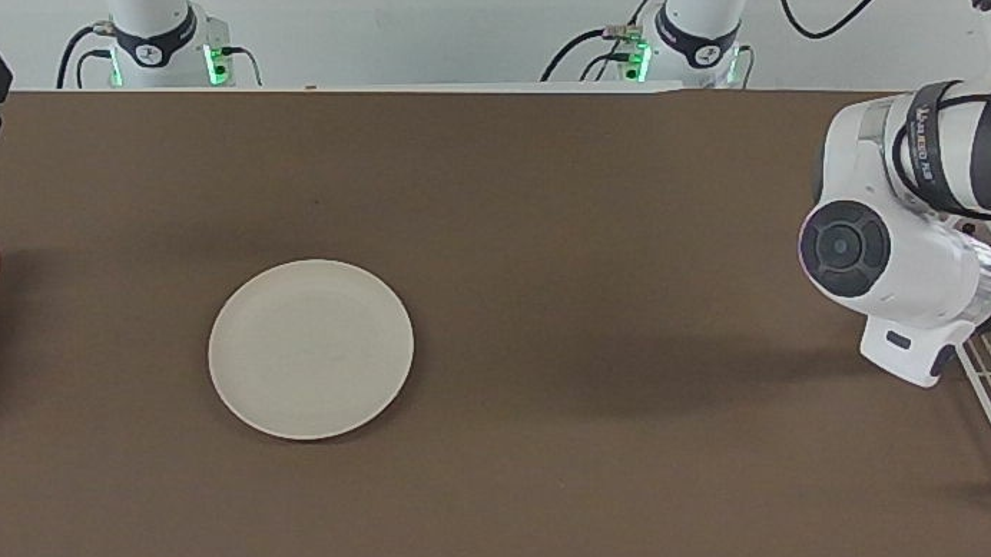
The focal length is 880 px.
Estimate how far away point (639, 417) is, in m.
0.963
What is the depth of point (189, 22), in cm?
130.8
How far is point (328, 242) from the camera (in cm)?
109.4
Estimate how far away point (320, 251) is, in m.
1.085
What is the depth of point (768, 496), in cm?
90.9
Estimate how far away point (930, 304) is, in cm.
66.4
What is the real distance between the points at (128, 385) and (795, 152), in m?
0.902
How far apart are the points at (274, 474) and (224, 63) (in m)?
0.745
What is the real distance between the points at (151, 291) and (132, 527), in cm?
28.7
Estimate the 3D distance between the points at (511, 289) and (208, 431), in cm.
38.5
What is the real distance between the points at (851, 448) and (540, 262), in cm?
39.8
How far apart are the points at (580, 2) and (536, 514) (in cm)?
131.9
